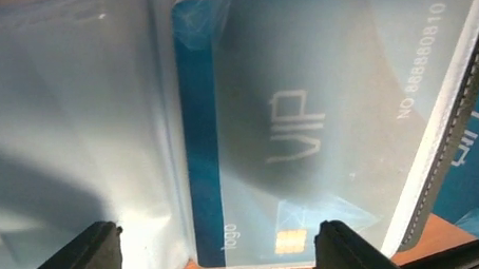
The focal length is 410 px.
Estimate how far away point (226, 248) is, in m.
0.12
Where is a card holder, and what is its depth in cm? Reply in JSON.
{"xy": [51, 91], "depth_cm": 7.7}
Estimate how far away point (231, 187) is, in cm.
10.0
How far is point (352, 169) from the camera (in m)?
0.10
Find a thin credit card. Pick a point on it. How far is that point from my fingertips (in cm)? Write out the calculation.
Where the fingertips would meet: at (216, 246), depth ≈ 9.5 cm
Thin credit card: at (311, 91), depth ≈ 8.4 cm
Ahead = object depth − fingertip depth = 8.4 − 9.5 = -1.1 cm
Right of the fingertips ≈ 1.9 cm
Down from the fingertips ≈ -3.6 cm
Straight-line distance = √(ahead² + right² + down²) = √((-1.1)² + 1.9² + (-3.6)²) = 4.2 cm
